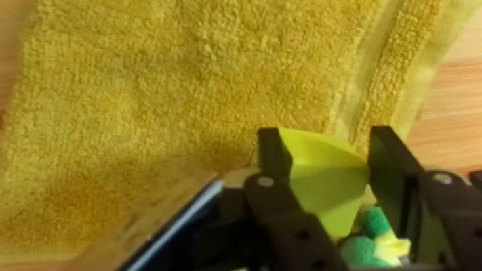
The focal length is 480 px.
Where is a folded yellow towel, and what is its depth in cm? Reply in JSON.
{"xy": [201, 16], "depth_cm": 18.6}
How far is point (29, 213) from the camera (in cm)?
19.9
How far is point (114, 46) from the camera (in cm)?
18.6
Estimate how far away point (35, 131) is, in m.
0.189
